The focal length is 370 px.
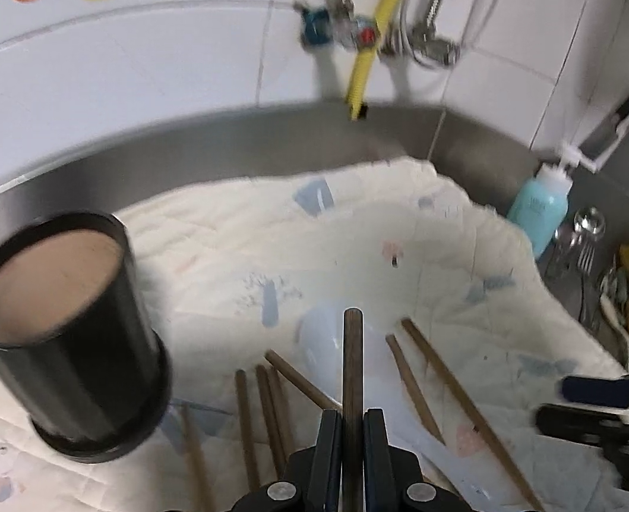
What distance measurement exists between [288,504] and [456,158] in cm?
54.3

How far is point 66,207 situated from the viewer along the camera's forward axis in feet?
0.811

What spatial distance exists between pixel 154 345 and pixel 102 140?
179 millimetres

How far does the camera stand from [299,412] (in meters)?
0.219

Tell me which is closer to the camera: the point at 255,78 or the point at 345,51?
the point at 255,78

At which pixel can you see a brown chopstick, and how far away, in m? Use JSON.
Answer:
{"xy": [353, 363], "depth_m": 0.128}

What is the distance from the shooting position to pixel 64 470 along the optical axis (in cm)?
15.9

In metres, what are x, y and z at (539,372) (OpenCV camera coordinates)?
(0.195, 0.095, 0.262)

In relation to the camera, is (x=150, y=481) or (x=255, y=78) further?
(x=255, y=78)

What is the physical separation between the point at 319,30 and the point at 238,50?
0.083 m

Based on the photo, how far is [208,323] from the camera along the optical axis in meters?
0.267

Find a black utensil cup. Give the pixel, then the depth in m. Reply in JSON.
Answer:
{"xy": [64, 333], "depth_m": 0.122}

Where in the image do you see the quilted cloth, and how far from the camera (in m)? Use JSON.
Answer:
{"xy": [414, 244], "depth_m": 0.377}

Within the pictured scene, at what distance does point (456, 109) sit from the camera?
50.7 cm

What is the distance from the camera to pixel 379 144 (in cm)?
46.7

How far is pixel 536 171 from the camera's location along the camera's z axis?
0.425 metres

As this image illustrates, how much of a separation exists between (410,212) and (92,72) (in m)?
0.360

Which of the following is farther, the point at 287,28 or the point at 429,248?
the point at 429,248

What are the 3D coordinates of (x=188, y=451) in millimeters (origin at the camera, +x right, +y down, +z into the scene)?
(-79, 112, 187)

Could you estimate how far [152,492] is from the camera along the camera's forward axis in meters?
0.163
